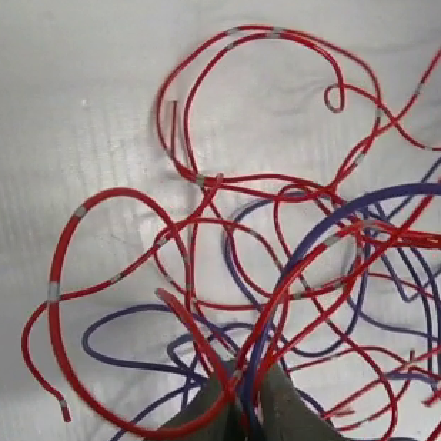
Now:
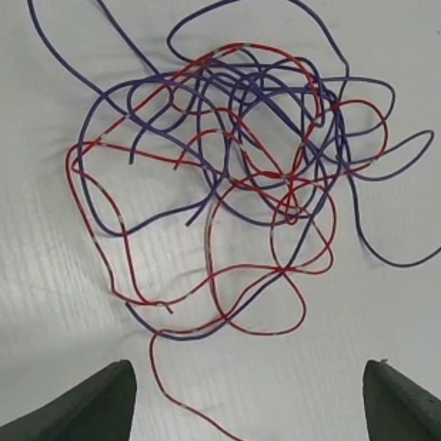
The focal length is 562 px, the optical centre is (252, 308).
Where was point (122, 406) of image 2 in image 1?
on the gripper
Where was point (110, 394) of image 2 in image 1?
on the gripper
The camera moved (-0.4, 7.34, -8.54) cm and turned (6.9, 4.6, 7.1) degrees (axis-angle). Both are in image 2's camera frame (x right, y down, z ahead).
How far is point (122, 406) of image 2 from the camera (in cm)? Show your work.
Same point in image 1: it moves with the camera, so can't triangulate
Estimated depth: about 13.7 cm
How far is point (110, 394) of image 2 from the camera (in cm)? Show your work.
Same point in image 1: it moves with the camera, so can't triangulate
Estimated depth: about 12.6 cm
